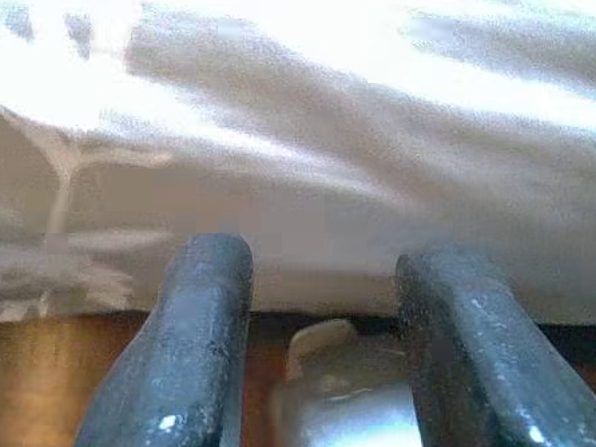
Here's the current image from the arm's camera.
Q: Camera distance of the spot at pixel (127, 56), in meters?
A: 0.150 meters from the camera.
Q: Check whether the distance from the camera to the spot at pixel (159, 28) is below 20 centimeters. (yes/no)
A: Yes
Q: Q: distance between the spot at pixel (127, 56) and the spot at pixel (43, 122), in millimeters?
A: Roughly 31 millimeters.
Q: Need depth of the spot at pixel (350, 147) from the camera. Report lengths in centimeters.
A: 15.6 centimeters.
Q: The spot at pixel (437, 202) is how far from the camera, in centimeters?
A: That's 16.4 centimeters.
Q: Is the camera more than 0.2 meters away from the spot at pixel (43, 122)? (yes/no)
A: No
